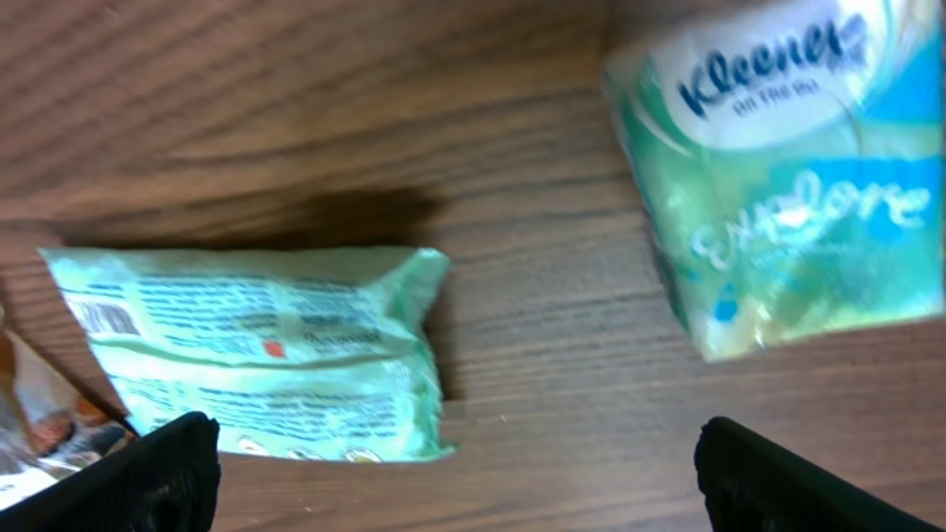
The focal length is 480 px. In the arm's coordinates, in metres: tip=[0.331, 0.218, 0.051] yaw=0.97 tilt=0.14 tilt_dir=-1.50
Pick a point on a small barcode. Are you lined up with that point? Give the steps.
Small barcode: at (104, 316)
Spot straight below the gripper: (490, 286)
Error right in the picture ≈ -0.116 m
Error up in the picture ≈ -0.009 m
Picture right, in the arm's axes = (cos(yaw), sin(yaw)) = (cos(0.97), sin(0.97)) = (0.565, 0.825)
Picture up, in the arm's axes = (-sin(yaw), cos(yaw)) = (-0.825, 0.565)
Move = error right × picture right + error up × picture up = -0.116 × (0.565, 0.825) + (-0.009) × (-0.825, 0.565) = (-0.058, -0.101) m
Target = tip + move = (0.331, 0.218) + (-0.058, -0.101) = (0.273, 0.117) m
Length of the move = √((-0.058)² + (-0.101)²) = 0.116 m
Lined up (within 0.02 m)? 0.116 ≥ 0.02, so no
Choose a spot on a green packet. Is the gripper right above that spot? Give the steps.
Green packet: at (268, 339)
Spot straight below the gripper: (490, 286)
Error right in the picture ≈ -0.060 m
Error up in the picture ≈ -0.007 m
Picture right, in the arm's axes = (cos(yaw), sin(yaw)) = (cos(0.97), sin(0.97)) = (0.565, 0.825)
Picture up, in the arm's axes = (-sin(yaw), cos(yaw)) = (-0.825, 0.565)
Move = error right × picture right + error up × picture up = -0.060 × (0.565, 0.825) + (-0.007) × (-0.825, 0.565) = (-0.028, -0.053) m
Target = tip + move = (0.331, 0.218) + (-0.028, -0.053) = (0.303, 0.165) m
Length of the move = √((-0.028)² + (-0.053)²) = 0.060 m
Lined up (within 0.02 m)? 0.060 ≥ 0.02, so no
